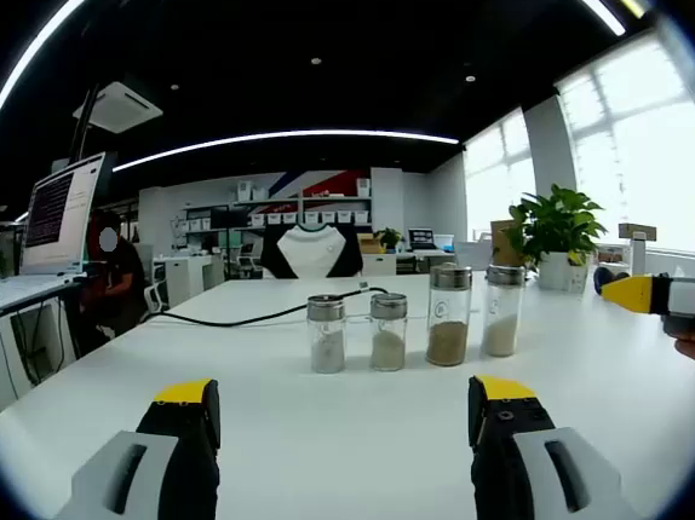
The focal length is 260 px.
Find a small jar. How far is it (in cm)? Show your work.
Pixel: (388, 307)
Opposite edges: (373, 331), (405, 331)
Apparent size = 405 - 373 = 32 px
Physical size: about 3.8 cm
Depth = focal length * physical size / apparent size = 260 * 3.8 / 32 = 30.9 cm
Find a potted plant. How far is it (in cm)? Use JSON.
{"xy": [557, 226], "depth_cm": 61.8}
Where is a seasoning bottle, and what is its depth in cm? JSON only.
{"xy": [449, 281], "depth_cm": 28.5}
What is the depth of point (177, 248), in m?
4.665
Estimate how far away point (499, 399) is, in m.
0.079
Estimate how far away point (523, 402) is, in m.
0.073
